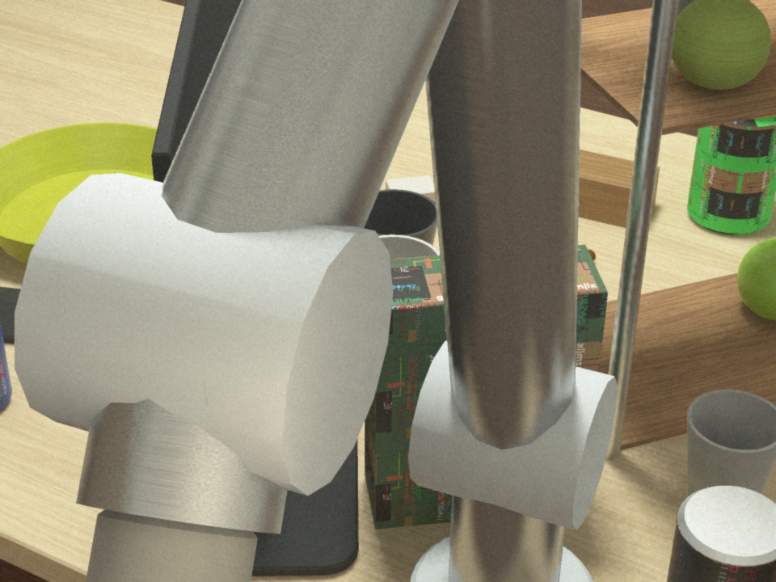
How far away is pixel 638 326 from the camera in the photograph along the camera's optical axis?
1.301 metres

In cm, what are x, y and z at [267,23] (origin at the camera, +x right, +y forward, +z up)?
(-4.3, 51.7, 9.5)

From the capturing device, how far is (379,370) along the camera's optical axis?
0.568 meters

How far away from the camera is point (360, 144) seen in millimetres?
520

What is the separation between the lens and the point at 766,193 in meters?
1.411

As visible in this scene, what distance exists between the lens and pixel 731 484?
1.068 metres

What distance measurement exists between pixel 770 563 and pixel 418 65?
1.708 feet

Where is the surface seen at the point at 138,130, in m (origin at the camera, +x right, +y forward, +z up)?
(-0.260, 1.518, 0.167)

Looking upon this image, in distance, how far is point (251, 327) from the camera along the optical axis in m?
0.484

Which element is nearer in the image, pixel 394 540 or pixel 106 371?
pixel 106 371

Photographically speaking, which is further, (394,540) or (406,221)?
(406,221)

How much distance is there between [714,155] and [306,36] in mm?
947

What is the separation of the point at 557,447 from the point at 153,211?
0.409m

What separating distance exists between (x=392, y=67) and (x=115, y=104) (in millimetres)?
1180

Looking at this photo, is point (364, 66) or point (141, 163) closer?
point (364, 66)

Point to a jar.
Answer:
(734, 176)

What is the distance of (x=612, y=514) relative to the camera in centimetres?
110.9

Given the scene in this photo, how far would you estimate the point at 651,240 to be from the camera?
1.427 meters
